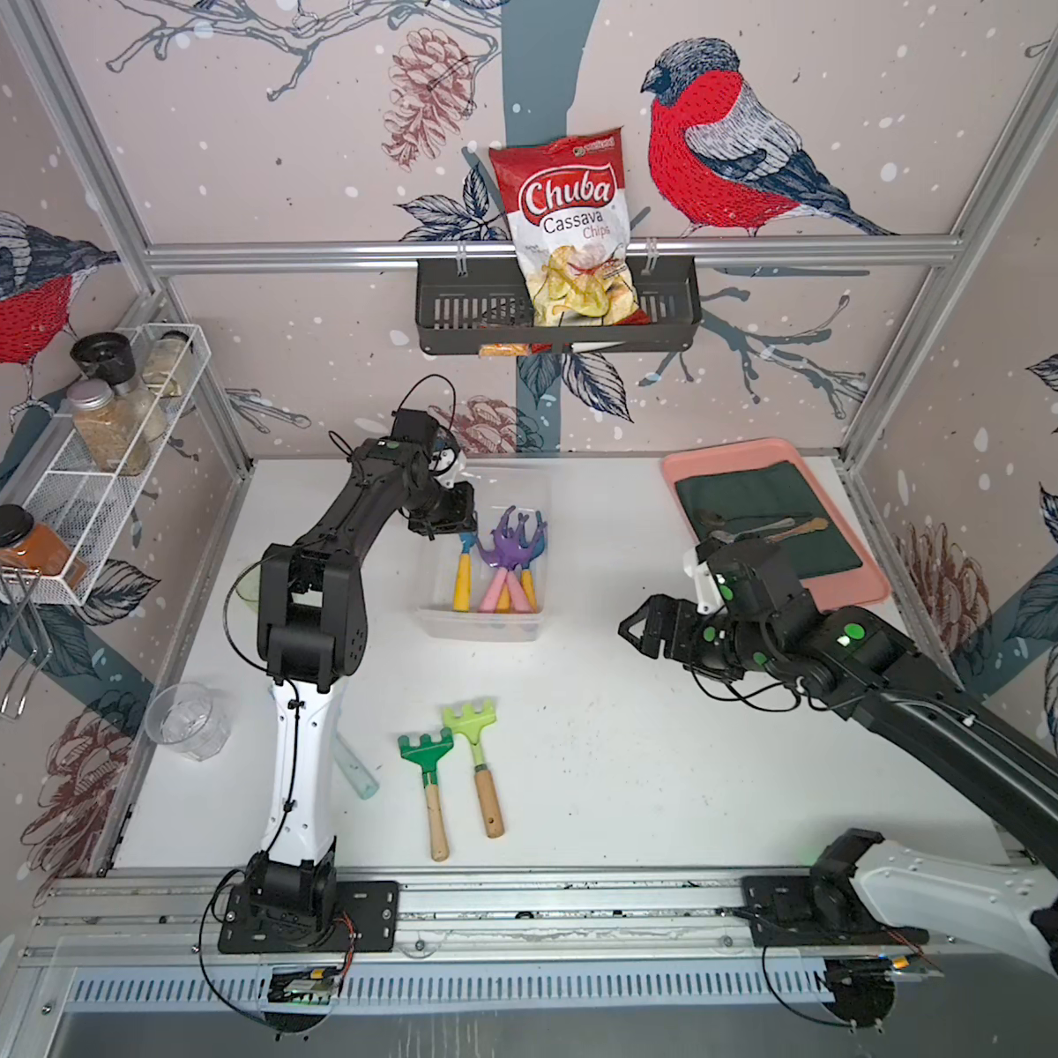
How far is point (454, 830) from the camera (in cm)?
81.1
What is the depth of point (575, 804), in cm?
82.8
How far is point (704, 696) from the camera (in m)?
0.611
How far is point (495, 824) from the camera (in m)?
0.797
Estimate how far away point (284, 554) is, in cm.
61.7
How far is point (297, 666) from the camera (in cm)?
62.0
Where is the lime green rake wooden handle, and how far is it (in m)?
(473, 722), 0.903 m
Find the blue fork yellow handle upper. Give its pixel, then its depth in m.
(530, 555), 1.052 m
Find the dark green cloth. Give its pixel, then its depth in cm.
(772, 502), 115.1 cm
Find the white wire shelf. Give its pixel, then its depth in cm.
(116, 431), 73.5 cm
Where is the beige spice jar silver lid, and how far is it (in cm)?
(113, 424), 73.0 cm
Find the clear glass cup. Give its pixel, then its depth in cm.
(189, 718), 89.5 cm
